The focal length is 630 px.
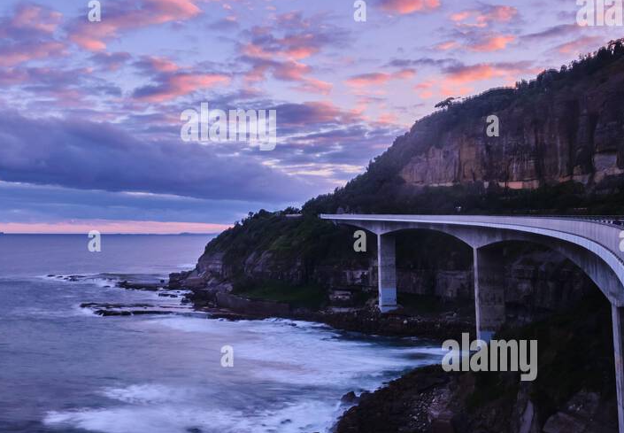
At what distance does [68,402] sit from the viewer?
45308 mm

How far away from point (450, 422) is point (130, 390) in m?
25.0

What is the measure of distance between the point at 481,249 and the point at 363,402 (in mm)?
29214

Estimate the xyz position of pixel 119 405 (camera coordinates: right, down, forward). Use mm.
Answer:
(-13873, 13497, 44836)

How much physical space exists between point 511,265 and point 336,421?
3755cm

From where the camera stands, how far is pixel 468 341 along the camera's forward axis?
67440mm

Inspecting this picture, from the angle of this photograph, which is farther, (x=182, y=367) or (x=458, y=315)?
(x=458, y=315)

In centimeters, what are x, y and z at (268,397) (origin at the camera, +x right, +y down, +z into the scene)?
(-337, 1314, 4719)

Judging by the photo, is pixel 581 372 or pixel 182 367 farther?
pixel 182 367

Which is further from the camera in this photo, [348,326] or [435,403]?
[348,326]

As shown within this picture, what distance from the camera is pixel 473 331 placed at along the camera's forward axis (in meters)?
73.0

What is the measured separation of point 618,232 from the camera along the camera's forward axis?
85.5 ft

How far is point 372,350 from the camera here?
65870 millimetres

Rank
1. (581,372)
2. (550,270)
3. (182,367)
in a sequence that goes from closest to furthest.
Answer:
(581,372)
(182,367)
(550,270)

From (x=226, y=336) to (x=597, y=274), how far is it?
149 ft

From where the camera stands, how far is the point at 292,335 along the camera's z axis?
243ft

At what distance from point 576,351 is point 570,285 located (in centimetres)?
3112

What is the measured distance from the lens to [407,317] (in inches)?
3207

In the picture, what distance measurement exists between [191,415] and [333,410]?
9501mm

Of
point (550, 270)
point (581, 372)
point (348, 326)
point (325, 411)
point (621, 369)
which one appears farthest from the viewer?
point (348, 326)

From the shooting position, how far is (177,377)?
52.4 m

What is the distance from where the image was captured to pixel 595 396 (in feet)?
106

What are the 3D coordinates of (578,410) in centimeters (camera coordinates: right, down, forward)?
(1220, 894, 3216)
